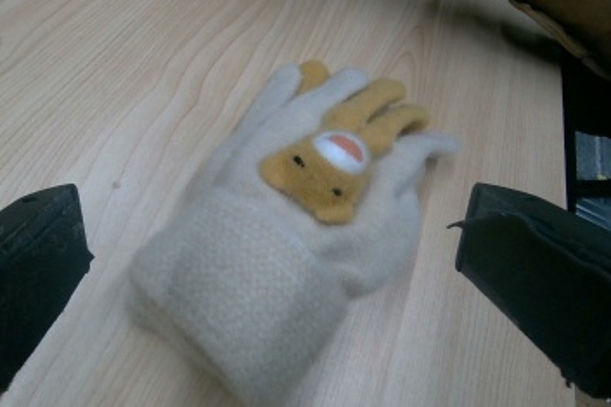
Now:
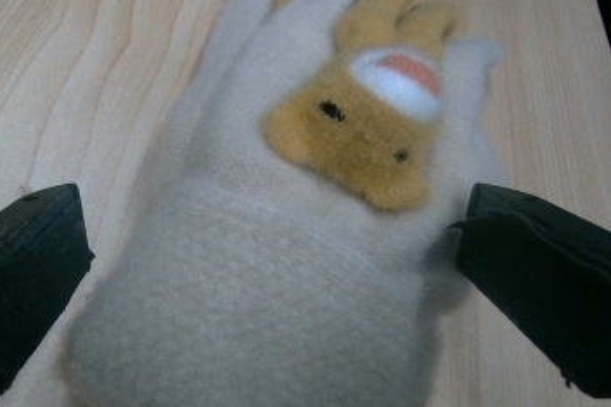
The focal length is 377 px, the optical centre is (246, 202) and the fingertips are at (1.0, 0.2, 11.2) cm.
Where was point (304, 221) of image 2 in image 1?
[271, 217]
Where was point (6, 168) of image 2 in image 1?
[108, 170]
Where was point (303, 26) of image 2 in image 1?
[305, 111]
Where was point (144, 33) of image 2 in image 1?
[207, 99]
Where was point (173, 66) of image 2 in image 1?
[222, 123]
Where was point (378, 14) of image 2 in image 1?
[354, 110]
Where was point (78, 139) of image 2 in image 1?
[153, 160]
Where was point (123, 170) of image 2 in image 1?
[178, 182]
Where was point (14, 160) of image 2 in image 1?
[114, 166]
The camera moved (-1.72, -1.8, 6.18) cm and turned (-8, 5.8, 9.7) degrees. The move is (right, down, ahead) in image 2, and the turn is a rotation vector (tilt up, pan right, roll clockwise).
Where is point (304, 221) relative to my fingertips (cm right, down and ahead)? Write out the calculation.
Match in image 1: (271, 217)
Lens distortion: small
Corrected for the turn = (271, 217) rotated by (8, -5.8, -9.7) degrees = (231, 163)
Disparity in x = 231 - 304 = -73 px
Pixels from centre = 231 - 246 = -15 px
Depth = (focal length * move right - pixels from centre * move ahead) / disparity = (377 * (-1.72) - (-15) * 6.18) / (-73) = (-648.44 - (-92.7)) / (-73) = -555.74 / (-73) = 7.6 cm
Right of the camera = (x - centre x) * depth / focal length = (304 - 246) * 7.6 / 377 = 1.2 cm
Down from the camera = (y - centre y) * depth / focal length = (221 - 202) * 7.6 / 377 = 0.4 cm
Offset = (right, down, depth) - fingertips = (1.2, 0.4, 7.6) - (1.0, 0.2, 11.2) = (0.2, 0.2, -3.6) cm
Between the fingers? maybe
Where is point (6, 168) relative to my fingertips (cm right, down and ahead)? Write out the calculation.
Match in image 1: (108, 170)
Lens distortion: small
Corrected for the turn = (108, 170) rotated by (8, -5.8, -9.7) degrees = (52, 142)
Disparity in x = 52 - 6 = 46 px
Pixels from centre = 52 - 246 = -194 px
Depth = (focal length * move right - pixels from centre * move ahead) / disparity = (377 * (-1.72) - (-194) * 6.18) / 46 = (-648.44 - (-1198.92)) / 46 = 550.48 / 46 = 12.0 cm
Right of the camera = (x - centre x) * depth / focal length = (6 - 246) * 12.0 / 377 = -7.6 cm
Down from the camera = (y - centre y) * depth / focal length = (168 - 202) * 12.0 / 377 = -1.1 cm
Offset = (right, down, depth) - fingertips = (-7.6, -1.1, 12.0) - (1.0, 0.2, 11.2) = (-8.6, -1.3, 0.8) cm
Between the fingers? no
